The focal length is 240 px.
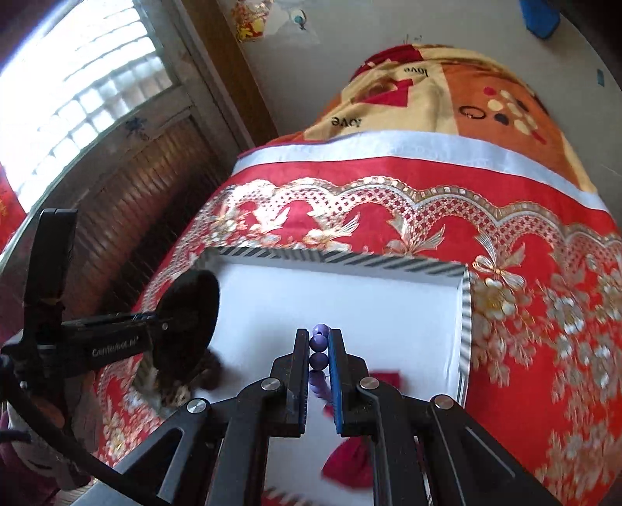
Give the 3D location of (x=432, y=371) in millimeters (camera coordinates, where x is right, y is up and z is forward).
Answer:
(100, -80, 172)

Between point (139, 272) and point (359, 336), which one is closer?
point (359, 336)

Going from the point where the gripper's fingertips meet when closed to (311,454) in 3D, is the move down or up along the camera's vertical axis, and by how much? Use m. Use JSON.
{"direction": "down", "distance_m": 0.112}

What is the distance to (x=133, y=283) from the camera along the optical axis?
0.46 m

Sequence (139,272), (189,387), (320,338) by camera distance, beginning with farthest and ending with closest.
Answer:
(139,272), (189,387), (320,338)

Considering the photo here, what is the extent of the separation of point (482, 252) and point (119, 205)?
657mm

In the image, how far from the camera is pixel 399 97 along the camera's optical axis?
301mm

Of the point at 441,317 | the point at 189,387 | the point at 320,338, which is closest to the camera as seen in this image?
the point at 320,338

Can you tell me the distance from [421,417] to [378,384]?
0.02 metres

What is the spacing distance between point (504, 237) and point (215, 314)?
32.2cm

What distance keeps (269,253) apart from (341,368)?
20.9 cm

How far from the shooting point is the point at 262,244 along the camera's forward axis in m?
0.34

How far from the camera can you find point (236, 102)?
552 mm

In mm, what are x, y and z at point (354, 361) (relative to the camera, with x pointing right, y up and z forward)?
(17, -35, 94)

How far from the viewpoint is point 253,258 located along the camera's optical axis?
0.977 ft

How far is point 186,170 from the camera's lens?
1.720 feet

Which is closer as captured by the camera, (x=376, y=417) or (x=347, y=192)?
(x=376, y=417)

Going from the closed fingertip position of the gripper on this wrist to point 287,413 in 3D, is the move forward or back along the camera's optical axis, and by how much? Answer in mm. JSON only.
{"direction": "back", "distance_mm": 61}

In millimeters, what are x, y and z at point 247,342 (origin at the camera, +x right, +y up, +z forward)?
(-71, -71, 245)

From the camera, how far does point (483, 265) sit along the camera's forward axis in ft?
0.70

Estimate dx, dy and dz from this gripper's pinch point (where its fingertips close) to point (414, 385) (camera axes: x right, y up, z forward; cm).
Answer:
(8.3, -5.4, 4.2)

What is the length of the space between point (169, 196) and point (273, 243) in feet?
1.26

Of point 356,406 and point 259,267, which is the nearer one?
point 356,406

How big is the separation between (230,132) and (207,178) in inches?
6.47

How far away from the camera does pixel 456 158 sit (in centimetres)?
24.4

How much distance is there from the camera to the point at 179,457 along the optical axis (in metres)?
0.04

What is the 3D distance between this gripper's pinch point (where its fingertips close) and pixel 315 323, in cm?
10.6
